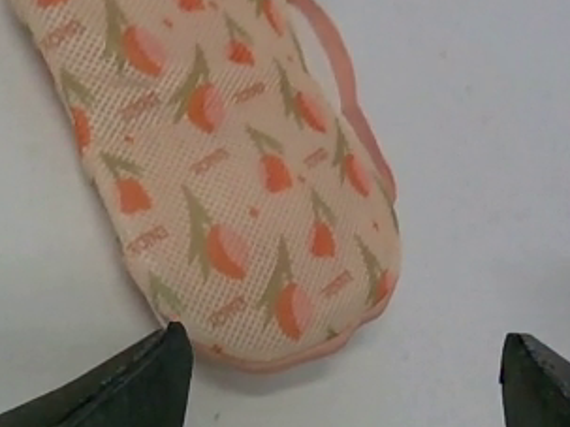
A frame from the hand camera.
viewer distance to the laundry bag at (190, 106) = 41.0 cm.
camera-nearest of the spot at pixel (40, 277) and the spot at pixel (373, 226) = The spot at pixel (40, 277).
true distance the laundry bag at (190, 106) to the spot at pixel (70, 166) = 7.1 cm.
